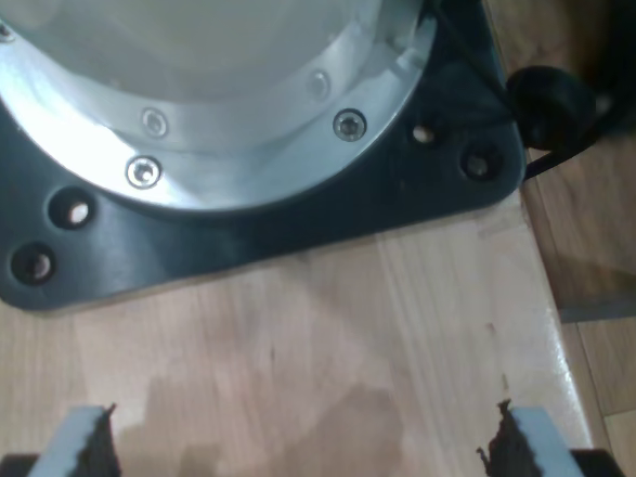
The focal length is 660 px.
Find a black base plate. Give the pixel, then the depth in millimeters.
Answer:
(244, 234), 175 millimeters

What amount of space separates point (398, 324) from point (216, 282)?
0.050m

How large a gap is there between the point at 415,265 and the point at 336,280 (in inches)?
0.86

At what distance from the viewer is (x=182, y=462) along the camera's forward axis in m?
0.170

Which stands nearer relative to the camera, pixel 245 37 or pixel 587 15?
pixel 245 37

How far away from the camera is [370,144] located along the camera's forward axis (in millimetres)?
169

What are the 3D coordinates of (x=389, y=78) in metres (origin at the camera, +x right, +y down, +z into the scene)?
(0.018, -0.041, 0.171)

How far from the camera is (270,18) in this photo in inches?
4.63

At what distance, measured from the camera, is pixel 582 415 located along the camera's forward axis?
17.3 cm

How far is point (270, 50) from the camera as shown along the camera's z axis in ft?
0.423

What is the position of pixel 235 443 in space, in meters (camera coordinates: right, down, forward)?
(-0.021, 0.053, 0.171)

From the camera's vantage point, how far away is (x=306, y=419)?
172 millimetres

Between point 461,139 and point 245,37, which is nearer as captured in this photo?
point 245,37

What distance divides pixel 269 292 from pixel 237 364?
21mm

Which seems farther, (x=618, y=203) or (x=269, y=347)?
(x=618, y=203)

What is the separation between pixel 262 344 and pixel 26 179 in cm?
7.6

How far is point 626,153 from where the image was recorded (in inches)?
35.74

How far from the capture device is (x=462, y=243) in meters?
0.180
